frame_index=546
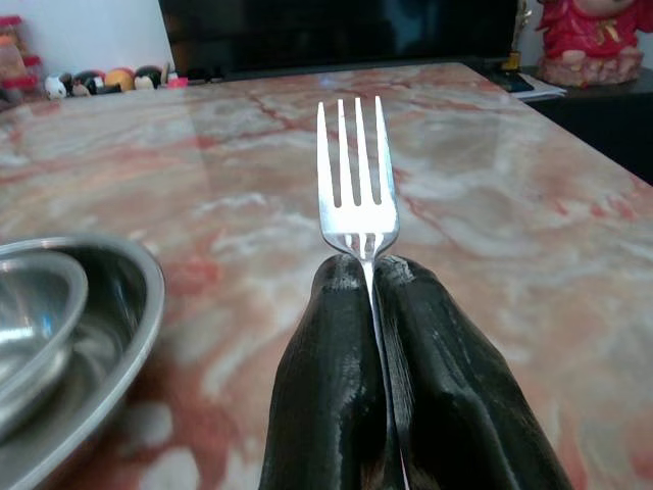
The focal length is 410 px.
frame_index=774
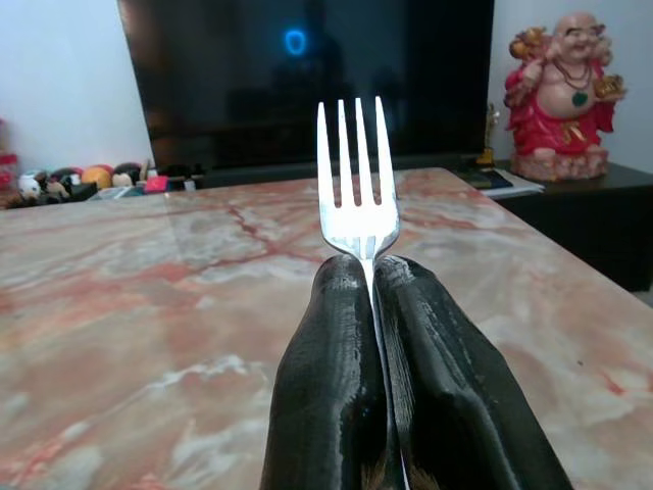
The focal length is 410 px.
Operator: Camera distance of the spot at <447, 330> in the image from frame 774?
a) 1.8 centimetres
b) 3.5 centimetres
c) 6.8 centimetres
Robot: c
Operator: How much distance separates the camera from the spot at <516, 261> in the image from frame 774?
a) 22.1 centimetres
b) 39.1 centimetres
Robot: b
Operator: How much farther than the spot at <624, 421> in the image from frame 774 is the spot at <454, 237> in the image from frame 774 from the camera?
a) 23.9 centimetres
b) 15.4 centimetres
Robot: a
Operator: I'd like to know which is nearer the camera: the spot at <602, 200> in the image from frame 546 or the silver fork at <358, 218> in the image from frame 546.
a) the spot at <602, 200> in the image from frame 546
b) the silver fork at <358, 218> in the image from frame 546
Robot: b
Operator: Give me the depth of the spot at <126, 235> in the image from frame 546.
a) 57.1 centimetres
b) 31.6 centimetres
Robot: b
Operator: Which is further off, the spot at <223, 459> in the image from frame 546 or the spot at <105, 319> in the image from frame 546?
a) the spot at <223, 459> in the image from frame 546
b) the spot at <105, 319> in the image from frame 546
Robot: b
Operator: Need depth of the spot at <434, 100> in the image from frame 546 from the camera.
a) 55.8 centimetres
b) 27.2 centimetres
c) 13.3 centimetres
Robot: a
